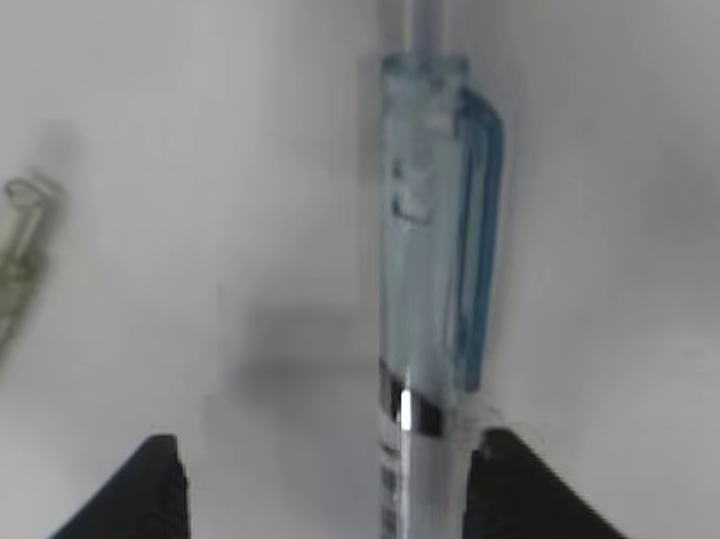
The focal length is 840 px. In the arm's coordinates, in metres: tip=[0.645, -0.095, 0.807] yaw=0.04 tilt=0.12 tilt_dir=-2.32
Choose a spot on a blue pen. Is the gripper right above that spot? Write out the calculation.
Blue pen: at (417, 398)
Spot straight below the gripper: (327, 404)
Offset right in the image ≈ 0.013 m
Offset up in the image ≈ 0.008 m
Image right, in the arm's axes = (cos(yaw), sin(yaw)) = (cos(0.04), sin(0.04)) = (0.999, 0.040)
Image up, in the arm's axes = (-sin(yaw), cos(yaw)) = (-0.040, 0.999)
Move = offset right × image right + offset up × image up = 0.013 × (0.999, 0.040) + 0.008 × (-0.040, 0.999) = (0.013, 0.009) m
New position = tip + move = (0.645, -0.095) + (0.013, 0.009) = (0.658, -0.086) m
Length of the move = √(0.013² + 0.009²) = 0.016 m
Lined up (within 0.02 m)? 0.016 < 0.02, so yes
